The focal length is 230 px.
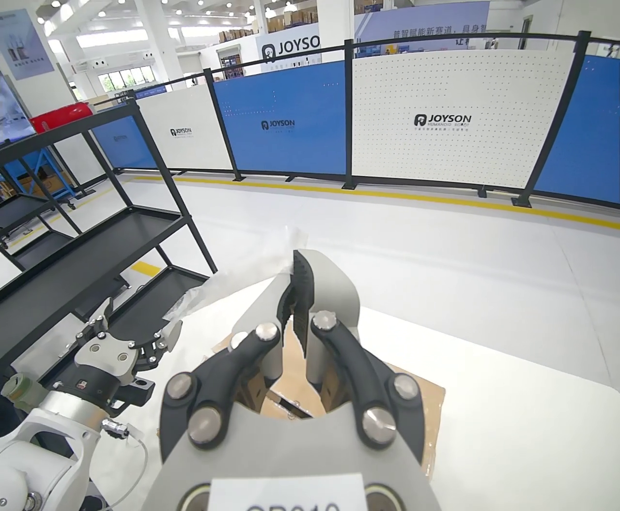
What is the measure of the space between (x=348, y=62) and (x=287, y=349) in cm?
221.6

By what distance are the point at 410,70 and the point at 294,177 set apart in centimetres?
142.1

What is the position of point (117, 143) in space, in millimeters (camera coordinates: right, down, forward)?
(-2549, -1577, 3135)

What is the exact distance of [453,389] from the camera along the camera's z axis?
433 millimetres

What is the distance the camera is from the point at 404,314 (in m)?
1.19

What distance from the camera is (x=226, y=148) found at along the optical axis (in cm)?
262.2

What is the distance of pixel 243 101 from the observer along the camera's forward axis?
224.3 cm

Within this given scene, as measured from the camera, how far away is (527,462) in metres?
0.33

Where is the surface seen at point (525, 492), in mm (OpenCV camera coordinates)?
(342, 354, 306)

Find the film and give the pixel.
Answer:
(203, 292)

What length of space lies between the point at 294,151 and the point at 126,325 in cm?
205.5

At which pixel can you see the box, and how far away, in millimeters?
[434,408], 280 millimeters

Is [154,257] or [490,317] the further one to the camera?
[154,257]

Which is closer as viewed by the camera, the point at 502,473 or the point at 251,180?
the point at 502,473

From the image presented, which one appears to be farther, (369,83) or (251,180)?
(251,180)

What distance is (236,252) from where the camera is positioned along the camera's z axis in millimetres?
1688

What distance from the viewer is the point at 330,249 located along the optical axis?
160.6 centimetres

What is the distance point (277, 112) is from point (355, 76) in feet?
2.53

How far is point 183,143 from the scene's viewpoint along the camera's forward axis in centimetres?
279.1
